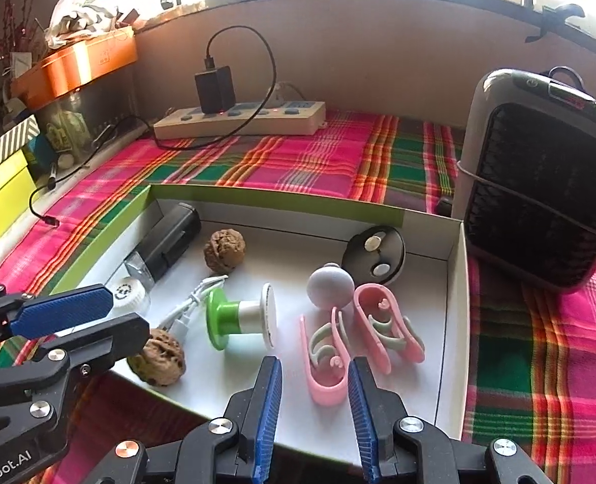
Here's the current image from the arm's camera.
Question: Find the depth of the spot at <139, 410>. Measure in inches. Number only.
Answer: 5.3

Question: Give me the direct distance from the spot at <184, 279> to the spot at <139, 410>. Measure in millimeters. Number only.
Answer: 93

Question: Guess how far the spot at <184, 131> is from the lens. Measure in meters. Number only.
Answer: 0.419

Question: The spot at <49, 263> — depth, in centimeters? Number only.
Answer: 24.3

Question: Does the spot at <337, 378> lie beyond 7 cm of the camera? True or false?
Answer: True

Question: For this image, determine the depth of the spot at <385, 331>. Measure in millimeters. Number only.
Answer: 146

